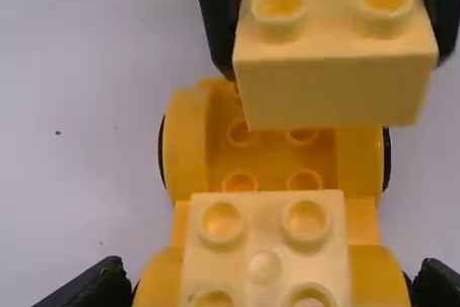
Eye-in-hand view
- sideways move needed to align with the pale yellow studded brick at x=264, y=266 (cm)?
- About 0.1 cm to the left.
- distance from camera to the pale yellow studded brick at x=264, y=266 (cm)?
- I'd say 7.3 cm.
